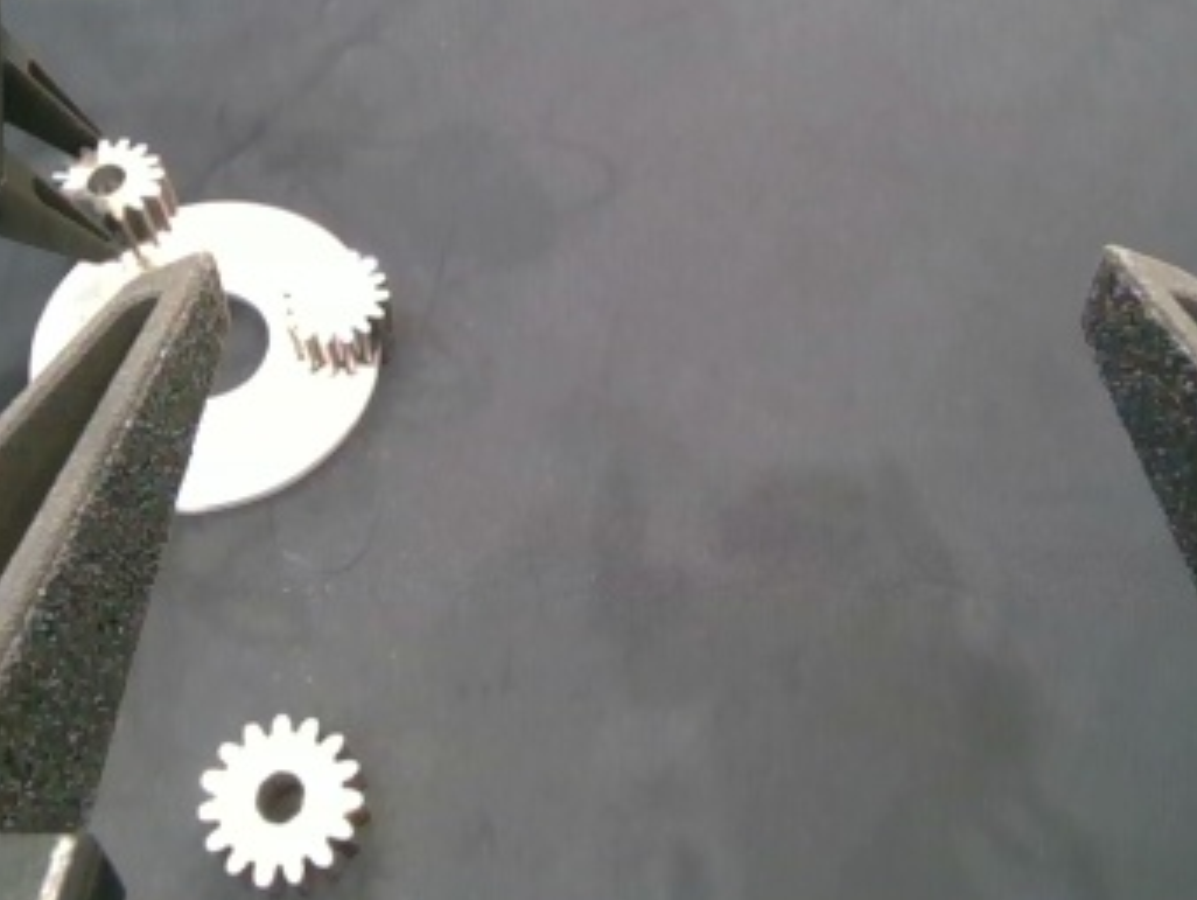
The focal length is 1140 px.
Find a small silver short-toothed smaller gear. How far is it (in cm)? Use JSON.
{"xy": [281, 807], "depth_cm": 36.9}
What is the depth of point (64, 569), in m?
0.084
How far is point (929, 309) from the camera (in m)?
0.486
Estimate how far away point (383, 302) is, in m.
0.453
